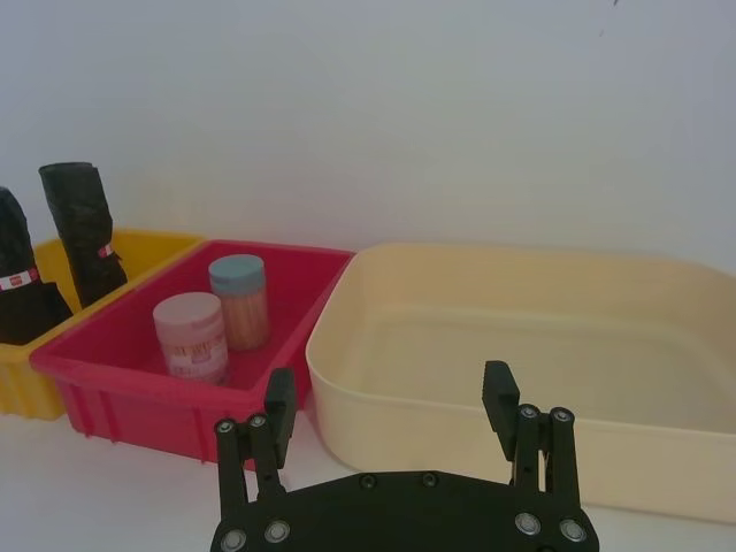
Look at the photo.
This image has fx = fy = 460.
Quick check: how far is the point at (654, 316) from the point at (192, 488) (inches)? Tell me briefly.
Roughly 18.1 inches.
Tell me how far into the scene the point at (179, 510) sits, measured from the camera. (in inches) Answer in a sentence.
The camera is 11.2 inches from the point at (179, 510).
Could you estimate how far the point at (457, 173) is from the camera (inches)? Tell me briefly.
About 19.2 inches.
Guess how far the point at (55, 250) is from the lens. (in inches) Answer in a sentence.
Its depth is about 19.8 inches.
